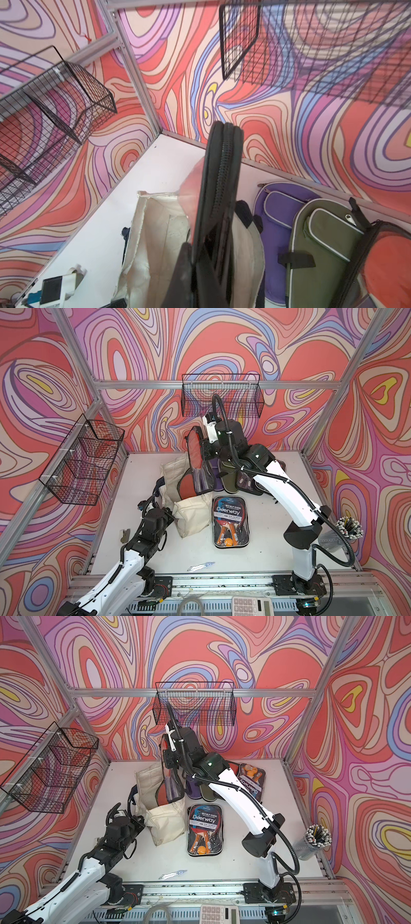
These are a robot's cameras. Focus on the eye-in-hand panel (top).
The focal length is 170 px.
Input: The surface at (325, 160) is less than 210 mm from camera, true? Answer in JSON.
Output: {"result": false}
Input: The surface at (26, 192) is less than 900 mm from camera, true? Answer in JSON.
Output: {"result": true}
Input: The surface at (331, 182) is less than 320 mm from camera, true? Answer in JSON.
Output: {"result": false}
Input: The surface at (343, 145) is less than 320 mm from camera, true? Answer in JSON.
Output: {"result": false}
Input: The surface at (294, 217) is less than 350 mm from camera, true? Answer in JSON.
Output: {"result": false}
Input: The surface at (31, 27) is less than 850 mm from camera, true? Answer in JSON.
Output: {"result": true}
